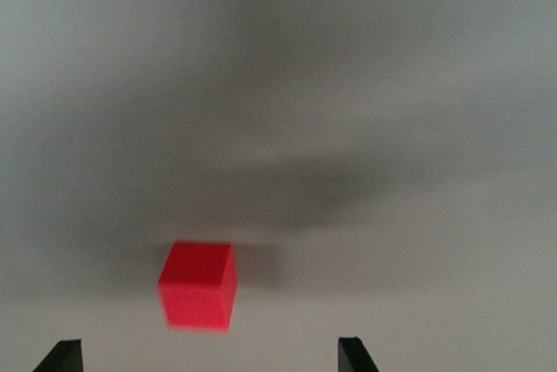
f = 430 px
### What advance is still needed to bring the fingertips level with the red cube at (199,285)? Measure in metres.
In the pointing direction, the distance still to close between the jaws and the red cube at (199,285) is 0.066 metres.

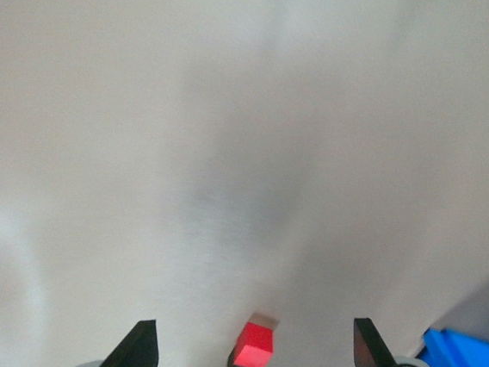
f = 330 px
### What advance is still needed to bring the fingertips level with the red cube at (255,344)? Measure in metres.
In the pointing direction, the distance still to close between the jaws and the red cube at (255,344) is 0.209 metres.

